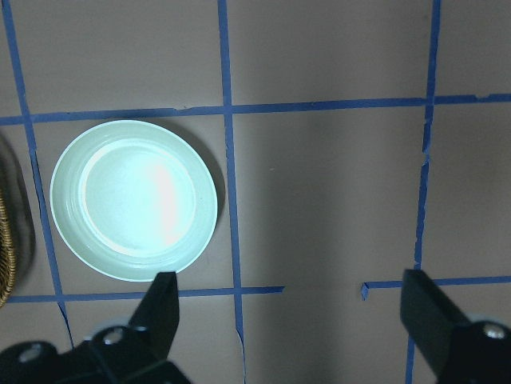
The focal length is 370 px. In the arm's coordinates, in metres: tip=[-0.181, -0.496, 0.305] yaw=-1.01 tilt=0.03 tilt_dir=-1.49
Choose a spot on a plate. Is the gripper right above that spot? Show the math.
Plate: pixel (133, 204)
Spot straight below the gripper: (269, 166)
Offset right in the picture ~ -0.170 m
Offset up in the picture ~ -0.045 m
Picture right, in the arm's axes = (cos(yaw), sin(yaw)) = (cos(-1.01), sin(-1.01)) = (0.532, -0.847)
Picture up, in the arm's axes = (-sin(yaw), cos(yaw)) = (0.847, 0.532)
Move = offset right * picture right + offset up * picture up = -0.170 * (0.532, -0.847) + (-0.045) * (0.847, 0.532) = (-0.129, 0.120) m
Target = tip + move = (-0.181, -0.496) + (-0.129, 0.120) = (-0.310, -0.376) m
Distance to move = sqrt((-0.129)**2 + 0.120**2) = 0.176 m
Lined up (within 0.02 m)? 0.176 >= 0.02, so no
